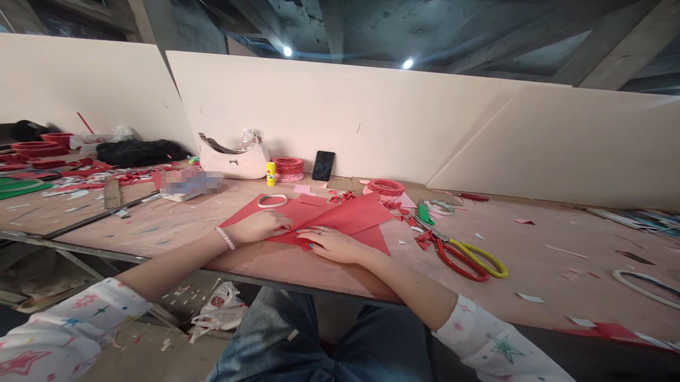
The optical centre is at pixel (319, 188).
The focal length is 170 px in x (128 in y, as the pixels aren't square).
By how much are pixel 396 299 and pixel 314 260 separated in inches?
5.90

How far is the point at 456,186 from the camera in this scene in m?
0.761

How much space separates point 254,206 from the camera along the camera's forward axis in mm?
472

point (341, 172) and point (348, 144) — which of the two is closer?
point (348, 144)

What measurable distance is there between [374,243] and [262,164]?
49.1 cm

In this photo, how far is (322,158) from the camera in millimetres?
694

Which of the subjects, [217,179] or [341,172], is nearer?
[217,179]

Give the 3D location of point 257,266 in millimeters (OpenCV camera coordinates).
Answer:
(-109, 181, 293)

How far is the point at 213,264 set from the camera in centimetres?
29.1

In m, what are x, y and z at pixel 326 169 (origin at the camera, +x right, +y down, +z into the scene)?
(0.030, -0.111, 0.700)

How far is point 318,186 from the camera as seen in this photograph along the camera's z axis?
636 mm

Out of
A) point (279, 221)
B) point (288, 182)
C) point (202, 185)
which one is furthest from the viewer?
point (288, 182)

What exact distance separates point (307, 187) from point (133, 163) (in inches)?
27.13

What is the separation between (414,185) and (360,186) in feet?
0.857

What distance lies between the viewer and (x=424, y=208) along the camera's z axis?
551mm

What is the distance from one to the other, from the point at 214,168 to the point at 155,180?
187mm

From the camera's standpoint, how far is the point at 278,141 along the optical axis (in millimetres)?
691

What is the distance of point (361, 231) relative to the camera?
1.388 feet

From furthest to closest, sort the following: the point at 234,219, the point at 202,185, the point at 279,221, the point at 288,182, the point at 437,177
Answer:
the point at 437,177, the point at 288,182, the point at 202,185, the point at 234,219, the point at 279,221

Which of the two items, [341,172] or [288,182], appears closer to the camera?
[288,182]

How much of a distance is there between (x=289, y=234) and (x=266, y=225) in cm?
8.6

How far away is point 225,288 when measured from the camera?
2.545 feet

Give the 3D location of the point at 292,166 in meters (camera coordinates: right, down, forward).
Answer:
(-0.101, -0.116, 0.622)
